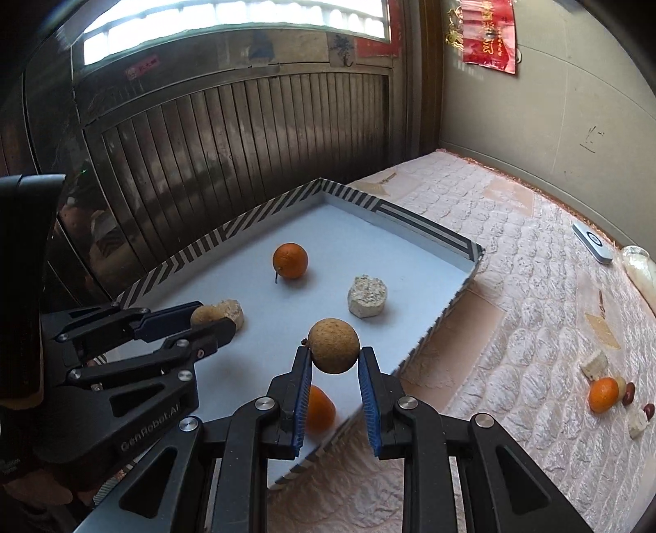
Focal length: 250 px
[INFO] distance between point <331, 441> and point <435, 292> (millimeters): 154
[INFO] farther object (point <435, 292> | point <260, 248>): point <260, 248>
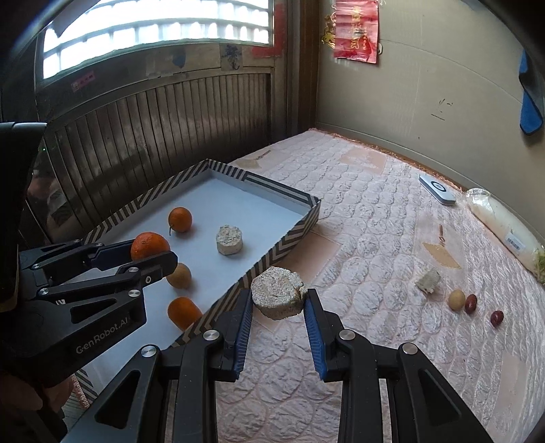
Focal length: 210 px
[INFO] distance between point <404, 140> and point <121, 332> (millimeters): 838
[INFO] farther object (point <249, 113> | point <121, 332>): point <249, 113>
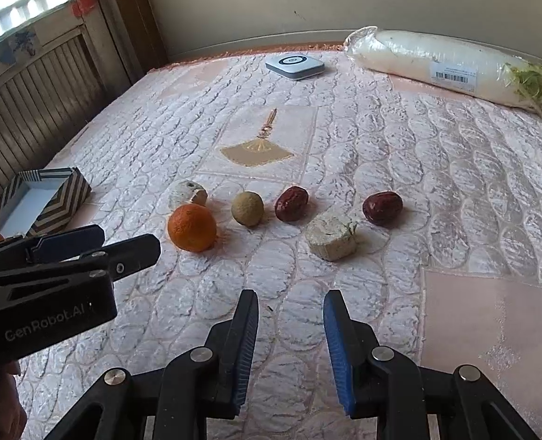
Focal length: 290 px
[INFO] distance between point <498, 98> and point <174, 233> (millimeters): 377
[INFO] farther object (point <464, 266> | point <177, 154>): point <177, 154>
